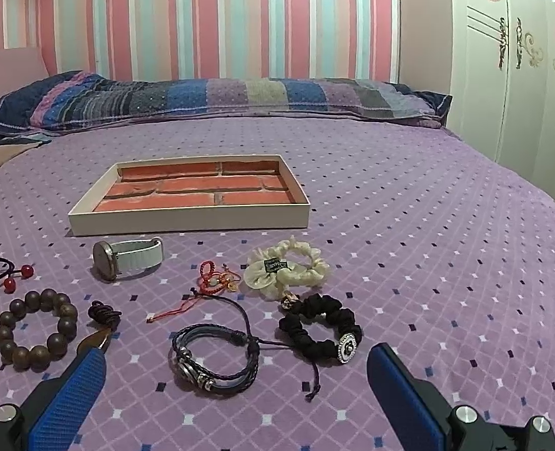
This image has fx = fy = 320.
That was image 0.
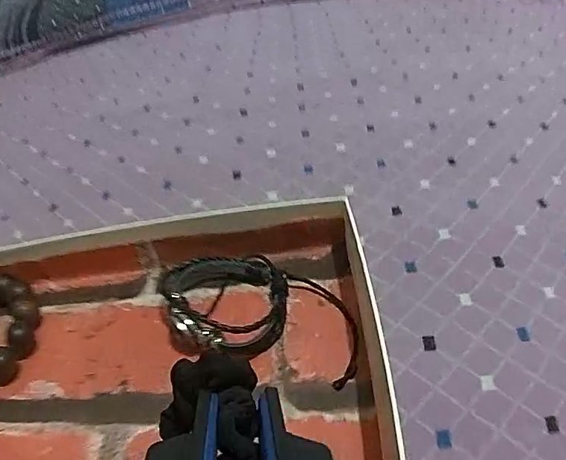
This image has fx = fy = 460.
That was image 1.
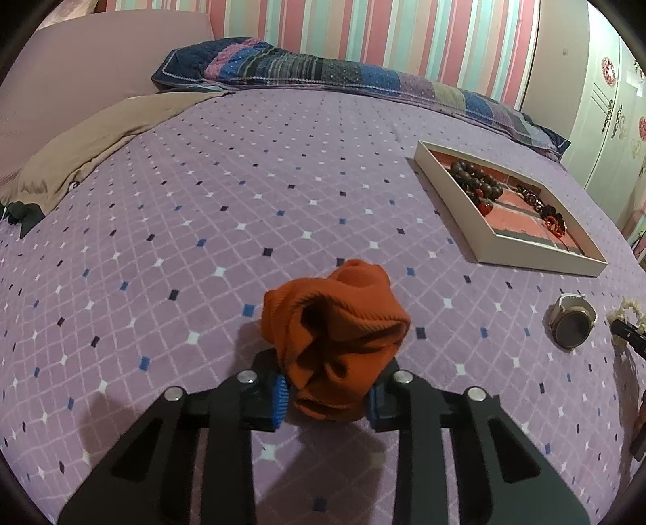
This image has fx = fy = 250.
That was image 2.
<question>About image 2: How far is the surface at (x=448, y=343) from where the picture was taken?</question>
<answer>Roughly 14.0 centimetres.</answer>
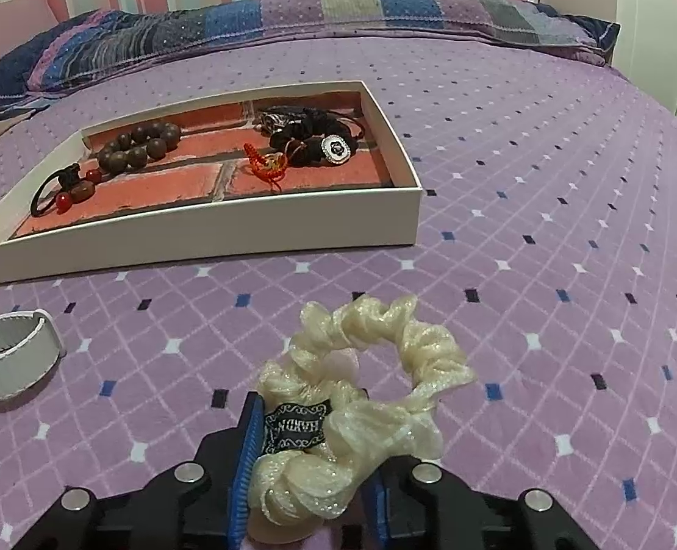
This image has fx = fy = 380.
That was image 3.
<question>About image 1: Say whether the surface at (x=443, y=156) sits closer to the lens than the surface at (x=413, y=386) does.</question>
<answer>No</answer>
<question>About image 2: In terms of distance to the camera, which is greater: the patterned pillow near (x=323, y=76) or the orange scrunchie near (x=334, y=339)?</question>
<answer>The patterned pillow is farther.</answer>
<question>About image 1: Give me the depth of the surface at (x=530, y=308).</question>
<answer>It's 21.7 centimetres away.</answer>
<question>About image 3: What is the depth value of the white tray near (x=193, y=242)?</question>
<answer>The depth is 18.8 centimetres.</answer>
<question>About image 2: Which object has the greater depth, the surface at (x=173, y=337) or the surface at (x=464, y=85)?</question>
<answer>The surface at (x=464, y=85) is further away.</answer>
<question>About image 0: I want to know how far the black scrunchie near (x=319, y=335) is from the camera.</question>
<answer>That's 25.4 centimetres.</answer>
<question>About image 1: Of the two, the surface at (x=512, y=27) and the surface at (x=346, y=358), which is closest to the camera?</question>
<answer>The surface at (x=346, y=358), by the look of it.</answer>
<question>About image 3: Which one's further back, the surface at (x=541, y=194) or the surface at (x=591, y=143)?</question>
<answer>Looks like the surface at (x=591, y=143).</answer>
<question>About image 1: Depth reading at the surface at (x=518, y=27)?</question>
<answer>The camera is 57.9 centimetres from the surface at (x=518, y=27).</answer>
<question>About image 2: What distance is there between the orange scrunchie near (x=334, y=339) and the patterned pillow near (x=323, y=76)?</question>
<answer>approx 105.2 centimetres</answer>
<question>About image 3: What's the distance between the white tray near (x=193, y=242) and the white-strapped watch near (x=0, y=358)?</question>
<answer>11.6 centimetres or so.</answer>
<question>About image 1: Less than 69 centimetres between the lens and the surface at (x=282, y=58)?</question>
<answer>Yes</answer>
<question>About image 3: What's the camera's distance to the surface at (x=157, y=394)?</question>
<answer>Roughly 13.3 centimetres.</answer>
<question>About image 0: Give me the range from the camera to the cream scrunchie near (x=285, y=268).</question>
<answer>That's 29.1 centimetres.</answer>
